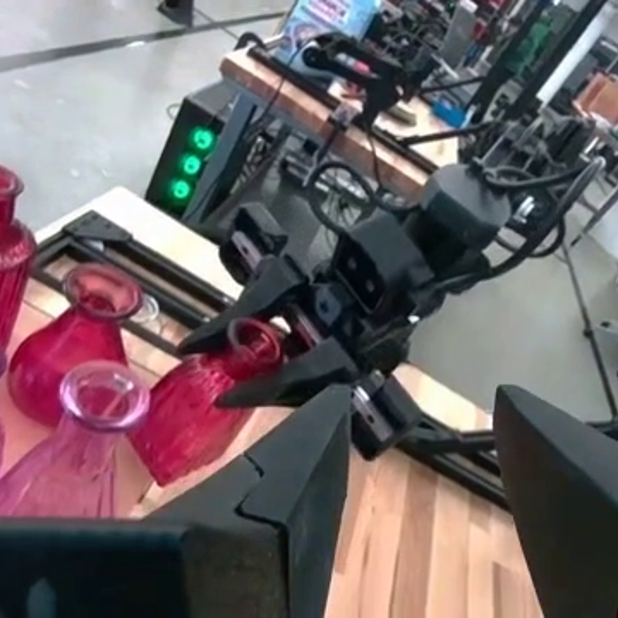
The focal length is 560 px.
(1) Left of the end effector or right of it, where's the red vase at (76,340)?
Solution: left
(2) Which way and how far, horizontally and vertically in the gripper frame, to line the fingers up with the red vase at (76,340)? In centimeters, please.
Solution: left by 19.3 and down by 7.3
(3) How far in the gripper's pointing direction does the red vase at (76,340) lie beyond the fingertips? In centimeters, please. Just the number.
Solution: 21.0
